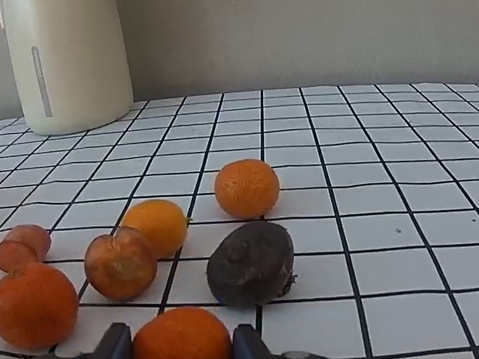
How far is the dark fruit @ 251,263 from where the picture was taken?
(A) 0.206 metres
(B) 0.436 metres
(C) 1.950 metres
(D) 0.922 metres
A

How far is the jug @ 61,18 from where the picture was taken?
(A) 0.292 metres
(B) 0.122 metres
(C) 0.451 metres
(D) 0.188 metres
C

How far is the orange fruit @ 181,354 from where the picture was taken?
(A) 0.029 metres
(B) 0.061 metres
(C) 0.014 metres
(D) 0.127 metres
D

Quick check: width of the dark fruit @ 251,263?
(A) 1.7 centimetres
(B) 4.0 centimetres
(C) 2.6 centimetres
B

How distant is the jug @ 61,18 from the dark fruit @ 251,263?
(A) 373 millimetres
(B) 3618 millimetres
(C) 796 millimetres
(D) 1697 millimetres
A

